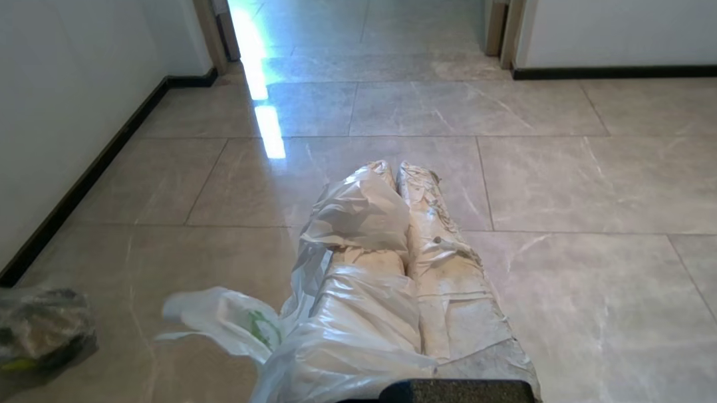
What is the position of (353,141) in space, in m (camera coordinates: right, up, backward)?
(-0.018, 0.189, -1.360)

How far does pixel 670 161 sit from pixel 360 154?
2.846 ft

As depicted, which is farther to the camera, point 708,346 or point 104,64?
point 104,64

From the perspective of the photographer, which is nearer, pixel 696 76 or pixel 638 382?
pixel 638 382

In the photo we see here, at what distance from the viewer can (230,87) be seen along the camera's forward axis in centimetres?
167.2

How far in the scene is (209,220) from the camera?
114.5 cm

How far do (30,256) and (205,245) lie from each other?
44.8cm

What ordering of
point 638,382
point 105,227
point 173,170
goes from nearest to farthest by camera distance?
point 638,382 → point 105,227 → point 173,170

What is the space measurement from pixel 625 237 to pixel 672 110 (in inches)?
24.97

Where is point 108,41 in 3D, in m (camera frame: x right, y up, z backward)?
(-0.799, 0.509, -1.354)

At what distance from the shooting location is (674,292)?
35.08 inches

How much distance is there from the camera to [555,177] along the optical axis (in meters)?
1.171

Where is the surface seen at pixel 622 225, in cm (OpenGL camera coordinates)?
(63.4, -5.7, -103.3)

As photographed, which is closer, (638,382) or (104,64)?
(638,382)

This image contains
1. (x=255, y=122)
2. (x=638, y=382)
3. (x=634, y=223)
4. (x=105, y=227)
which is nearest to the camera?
(x=638, y=382)

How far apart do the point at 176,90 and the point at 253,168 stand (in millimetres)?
669

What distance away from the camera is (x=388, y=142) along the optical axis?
1342 mm

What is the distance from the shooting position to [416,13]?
2.132m

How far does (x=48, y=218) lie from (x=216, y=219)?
0.449 meters

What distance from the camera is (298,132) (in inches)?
55.92

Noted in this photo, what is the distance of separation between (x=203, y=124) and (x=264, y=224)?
0.583m

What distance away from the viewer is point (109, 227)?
1150mm

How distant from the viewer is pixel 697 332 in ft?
2.707
